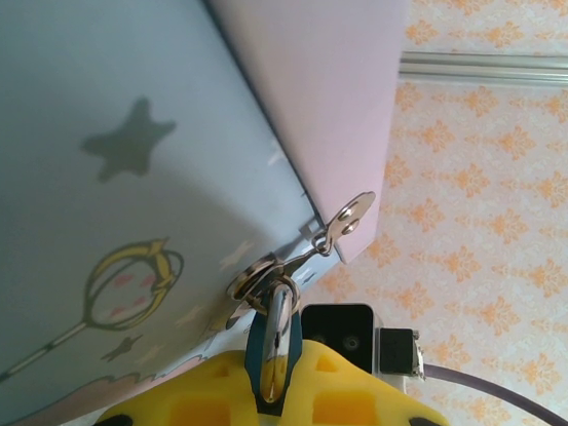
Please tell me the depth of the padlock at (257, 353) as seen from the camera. The depth is 79 millimetres.
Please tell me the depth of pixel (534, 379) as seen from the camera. The depth is 603 millimetres.
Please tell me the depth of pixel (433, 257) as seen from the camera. The depth is 670 millimetres.
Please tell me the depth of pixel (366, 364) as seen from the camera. The depth is 201 millimetres.
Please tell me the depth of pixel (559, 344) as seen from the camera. The depth is 608 millimetres.
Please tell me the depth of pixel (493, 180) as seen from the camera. The depth is 680 millimetres.
